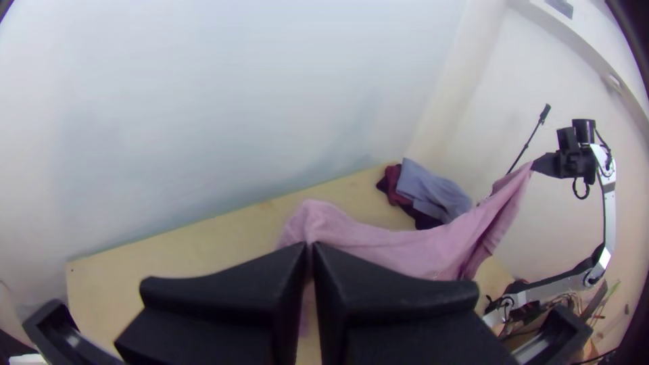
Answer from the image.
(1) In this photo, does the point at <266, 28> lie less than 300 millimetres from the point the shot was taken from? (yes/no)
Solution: no
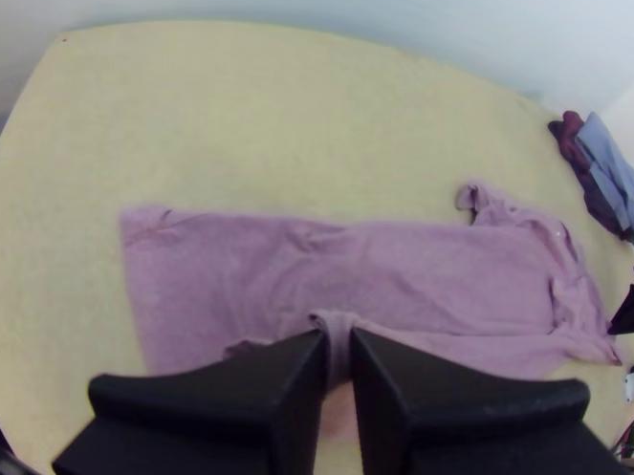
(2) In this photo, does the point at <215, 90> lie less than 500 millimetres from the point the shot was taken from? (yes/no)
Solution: yes
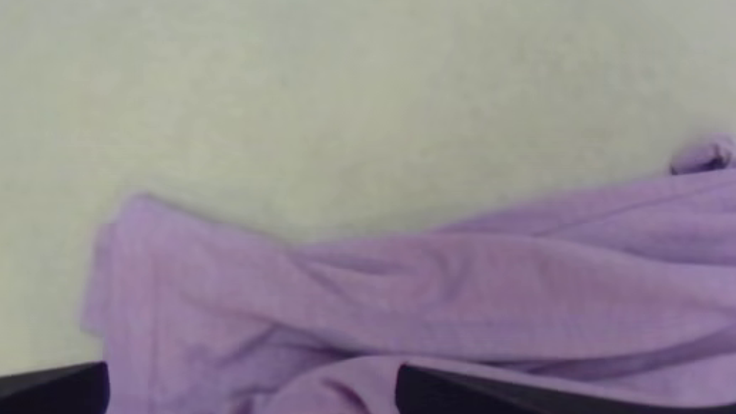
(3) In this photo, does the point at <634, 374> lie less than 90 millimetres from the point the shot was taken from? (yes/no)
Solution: no
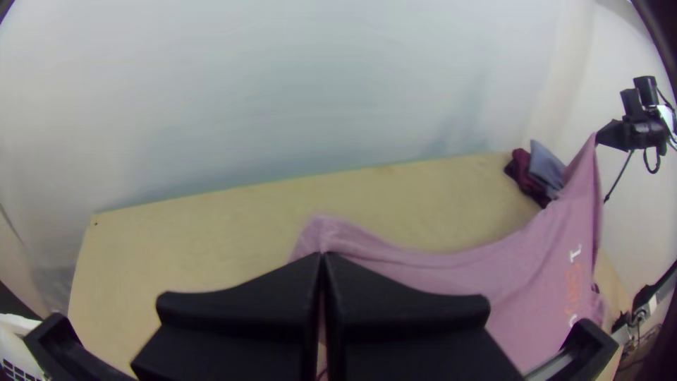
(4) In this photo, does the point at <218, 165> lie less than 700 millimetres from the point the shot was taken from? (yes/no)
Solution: yes
